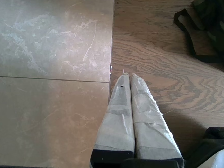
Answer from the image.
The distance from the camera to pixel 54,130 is 0.597 meters.
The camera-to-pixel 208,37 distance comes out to 0.582 meters.
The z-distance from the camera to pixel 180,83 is 0.591 meters.
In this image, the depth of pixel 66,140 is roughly 0.592 meters.
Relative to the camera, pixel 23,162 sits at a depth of 0.599 meters.
